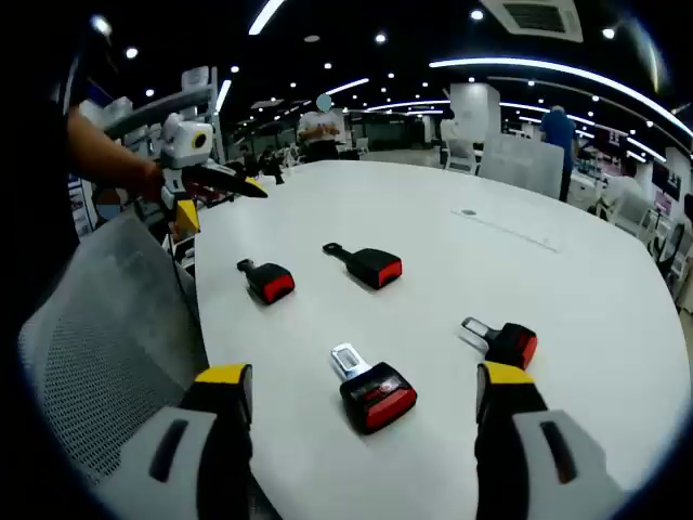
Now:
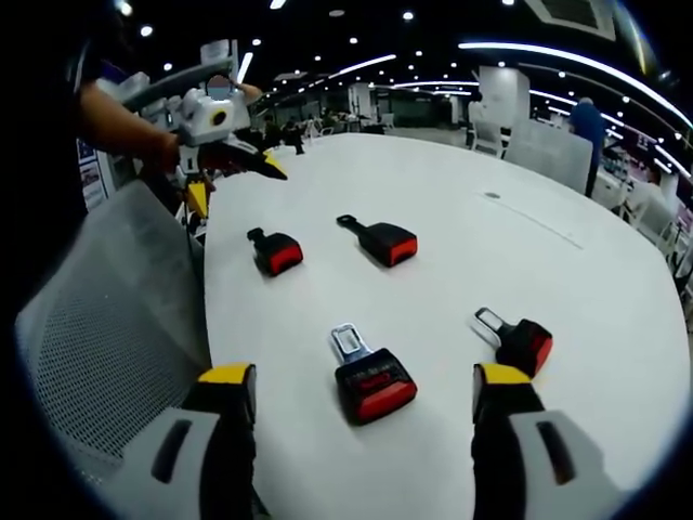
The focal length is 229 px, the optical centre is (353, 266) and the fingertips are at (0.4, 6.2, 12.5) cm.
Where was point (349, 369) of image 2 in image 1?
[352, 384]
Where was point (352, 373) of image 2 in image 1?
[356, 386]
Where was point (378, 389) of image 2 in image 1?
[382, 398]
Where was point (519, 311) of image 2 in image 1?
[502, 317]
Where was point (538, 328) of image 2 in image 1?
[522, 330]
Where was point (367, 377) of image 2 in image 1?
[371, 389]
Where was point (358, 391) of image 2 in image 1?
[363, 402]
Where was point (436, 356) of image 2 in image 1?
[430, 366]
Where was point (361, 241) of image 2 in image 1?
[348, 266]
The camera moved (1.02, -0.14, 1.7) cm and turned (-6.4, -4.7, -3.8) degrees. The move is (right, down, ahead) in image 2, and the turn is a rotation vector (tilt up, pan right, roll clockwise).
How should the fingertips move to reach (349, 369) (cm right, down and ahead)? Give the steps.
Same point in image 1: (352, 384)
Lens distortion: too large to triangulate
Depth by eye ~ 14.7 cm
Right of the camera ~ -0.3 cm
Down from the camera ~ 7.2 cm
Offset = (right, down, depth) - fingertips = (-0.3, 7.2, 14.7) - (0.4, 6.2, 12.5) = (-0.7, 1.0, 2.2) cm
Would closing now pinch that exact spot? no
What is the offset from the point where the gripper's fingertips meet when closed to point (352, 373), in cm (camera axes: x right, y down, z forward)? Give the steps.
Same point in image 1: (356, 386)
Lens distortion: too large to triangulate
Depth by eye ~ 14.4 cm
Right of the camera ~ -0.1 cm
Down from the camera ~ 7.3 cm
Offset = (right, down, depth) - fingertips = (-0.1, 7.3, 14.4) - (0.4, 6.2, 12.5) = (-0.5, 1.1, 1.9) cm
Would closing now pinch that exact spot? no
